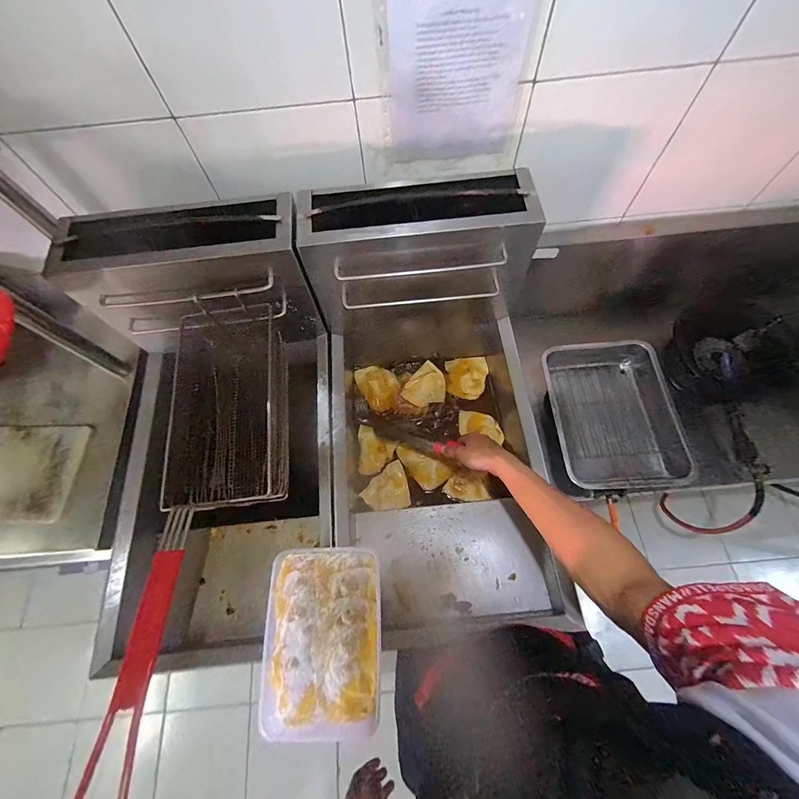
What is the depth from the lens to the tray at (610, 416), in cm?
84.6
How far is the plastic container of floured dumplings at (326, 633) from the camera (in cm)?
55.3
